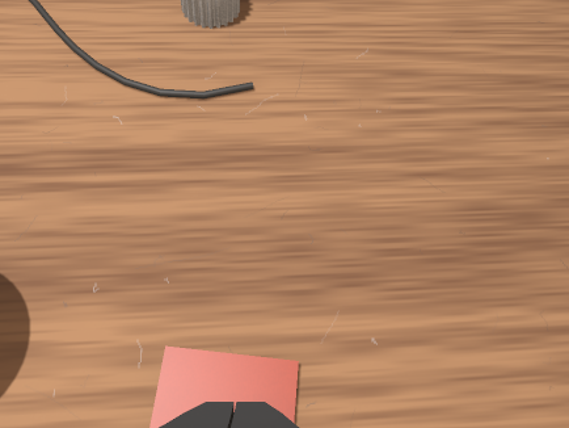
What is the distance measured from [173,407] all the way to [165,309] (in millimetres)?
36

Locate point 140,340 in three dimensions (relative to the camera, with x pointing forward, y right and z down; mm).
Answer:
(172, -52, 46)

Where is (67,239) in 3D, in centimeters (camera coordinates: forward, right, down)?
(18.7, -8.5, 1.0)

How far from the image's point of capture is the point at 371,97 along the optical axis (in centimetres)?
23.1

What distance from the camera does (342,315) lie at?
0.18 meters

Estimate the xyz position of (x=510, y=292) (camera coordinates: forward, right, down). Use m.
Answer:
(0.192, 0.089, 0.031)

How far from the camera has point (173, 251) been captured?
188mm

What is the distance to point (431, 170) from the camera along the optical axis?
0.21 m

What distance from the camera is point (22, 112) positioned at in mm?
213

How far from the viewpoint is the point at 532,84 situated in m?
0.24

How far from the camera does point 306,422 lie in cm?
16.4

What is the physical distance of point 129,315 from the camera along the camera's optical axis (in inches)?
6.91

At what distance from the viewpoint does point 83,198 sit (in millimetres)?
196

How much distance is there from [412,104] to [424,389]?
0.13 metres
